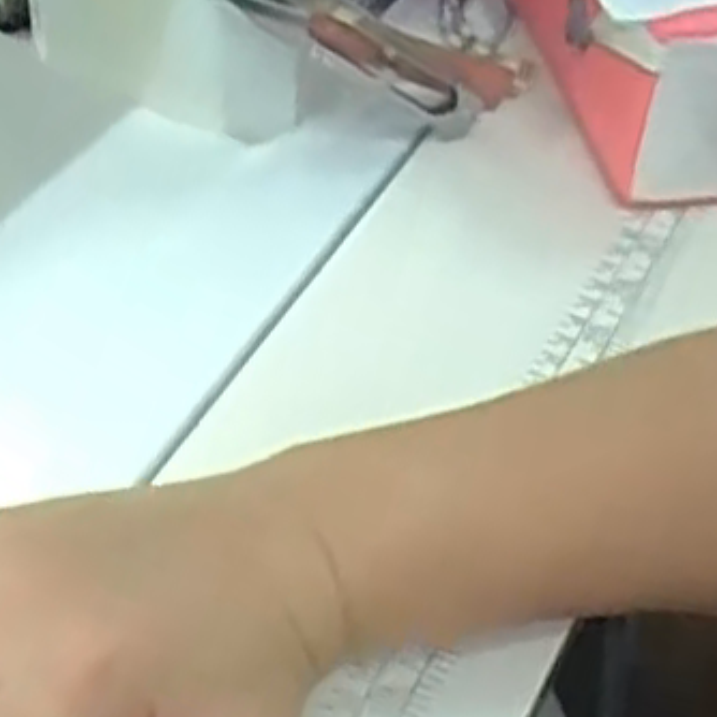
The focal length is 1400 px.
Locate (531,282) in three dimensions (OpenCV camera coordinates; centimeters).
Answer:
(5.5, -2.4, 45.6)

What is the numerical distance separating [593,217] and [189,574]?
0.786ft

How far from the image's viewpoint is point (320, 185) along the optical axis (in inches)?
19.08

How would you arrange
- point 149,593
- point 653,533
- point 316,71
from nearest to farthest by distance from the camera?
point 149,593 → point 653,533 → point 316,71

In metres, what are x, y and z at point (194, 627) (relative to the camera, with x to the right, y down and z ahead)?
(-0.034, 0.056, 0.288)

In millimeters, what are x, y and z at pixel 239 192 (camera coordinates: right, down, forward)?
(-40, -55, 477)

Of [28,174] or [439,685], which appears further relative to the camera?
[28,174]

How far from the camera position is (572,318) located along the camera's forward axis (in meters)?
0.447

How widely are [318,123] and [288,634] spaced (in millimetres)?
236

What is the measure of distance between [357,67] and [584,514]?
0.208m

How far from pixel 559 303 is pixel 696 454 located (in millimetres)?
133

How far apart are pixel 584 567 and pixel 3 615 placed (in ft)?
0.465

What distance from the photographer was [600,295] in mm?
457

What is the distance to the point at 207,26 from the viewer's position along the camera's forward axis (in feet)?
1.544

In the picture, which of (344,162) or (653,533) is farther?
(344,162)

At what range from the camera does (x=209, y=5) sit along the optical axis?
462mm

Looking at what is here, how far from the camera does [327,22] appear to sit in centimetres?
47.1

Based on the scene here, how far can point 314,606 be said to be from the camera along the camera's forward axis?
12.25 inches

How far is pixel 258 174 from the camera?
0.478 metres

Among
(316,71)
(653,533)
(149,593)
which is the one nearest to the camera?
(149,593)

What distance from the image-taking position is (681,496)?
32.8 centimetres

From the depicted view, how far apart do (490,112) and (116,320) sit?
0.154m

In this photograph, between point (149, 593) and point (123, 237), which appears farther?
point (123, 237)
